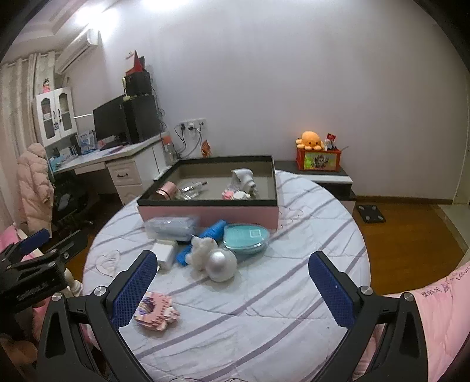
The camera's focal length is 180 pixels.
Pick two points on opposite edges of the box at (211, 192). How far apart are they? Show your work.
True size ≈ 29.9 cm
Edge pixels: (144, 192), (276, 192)
Size in pixels = 276 − 144 = 132 px
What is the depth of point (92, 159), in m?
1.133
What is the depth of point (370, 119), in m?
1.089
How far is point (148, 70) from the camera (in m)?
1.181
